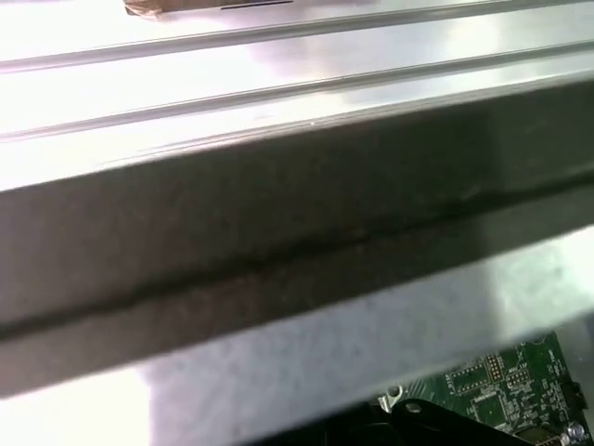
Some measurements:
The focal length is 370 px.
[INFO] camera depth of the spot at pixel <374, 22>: 9.1 in
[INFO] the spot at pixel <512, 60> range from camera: 9.4 in
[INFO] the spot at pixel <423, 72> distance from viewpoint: 8.9 in
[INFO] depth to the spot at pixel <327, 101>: 8.4 in
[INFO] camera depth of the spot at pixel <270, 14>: 8.7 in
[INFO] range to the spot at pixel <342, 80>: 8.5 in
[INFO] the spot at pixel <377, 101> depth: 8.6 in
